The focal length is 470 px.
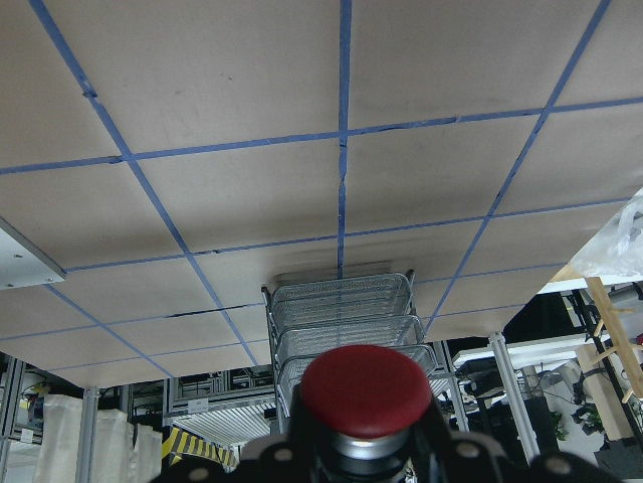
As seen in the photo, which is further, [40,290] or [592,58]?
[40,290]

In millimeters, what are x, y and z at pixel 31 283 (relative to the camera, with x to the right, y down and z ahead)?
(-451, 62, 717)

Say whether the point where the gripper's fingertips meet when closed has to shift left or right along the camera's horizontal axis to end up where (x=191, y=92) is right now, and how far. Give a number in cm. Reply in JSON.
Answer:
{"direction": "left", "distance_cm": 14.0}

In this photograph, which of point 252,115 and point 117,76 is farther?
point 252,115

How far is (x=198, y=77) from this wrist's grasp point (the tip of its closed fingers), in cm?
37.0

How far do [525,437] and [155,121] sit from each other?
1235mm

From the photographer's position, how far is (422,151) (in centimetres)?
57.6

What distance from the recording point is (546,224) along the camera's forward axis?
0.804m

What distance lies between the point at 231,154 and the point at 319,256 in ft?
0.994

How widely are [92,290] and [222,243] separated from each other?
0.263 meters

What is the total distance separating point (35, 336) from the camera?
3.064ft

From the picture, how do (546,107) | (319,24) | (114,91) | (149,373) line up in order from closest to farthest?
(319,24)
(114,91)
(546,107)
(149,373)

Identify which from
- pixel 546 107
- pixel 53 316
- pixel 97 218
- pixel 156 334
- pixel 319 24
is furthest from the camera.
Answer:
pixel 156 334

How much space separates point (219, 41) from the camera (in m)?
0.405

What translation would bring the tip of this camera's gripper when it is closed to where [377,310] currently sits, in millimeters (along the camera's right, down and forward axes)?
(93, 76, 770)

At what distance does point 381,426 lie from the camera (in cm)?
12.3

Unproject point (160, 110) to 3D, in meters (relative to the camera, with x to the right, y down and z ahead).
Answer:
(-0.163, -0.132, 0.463)

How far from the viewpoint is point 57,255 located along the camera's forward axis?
677 millimetres

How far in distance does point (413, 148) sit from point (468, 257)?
0.375 meters

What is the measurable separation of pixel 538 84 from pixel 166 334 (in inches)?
33.98

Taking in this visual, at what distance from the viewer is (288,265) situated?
80.5cm

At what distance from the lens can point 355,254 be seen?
0.804 meters

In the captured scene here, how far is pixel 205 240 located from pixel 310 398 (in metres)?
0.593

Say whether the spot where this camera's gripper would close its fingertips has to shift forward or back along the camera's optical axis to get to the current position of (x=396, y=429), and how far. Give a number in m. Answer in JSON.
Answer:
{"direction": "back", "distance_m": 0.037}

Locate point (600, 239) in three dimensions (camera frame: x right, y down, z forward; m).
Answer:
(0.565, -0.007, 0.953)

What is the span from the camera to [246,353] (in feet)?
4.058
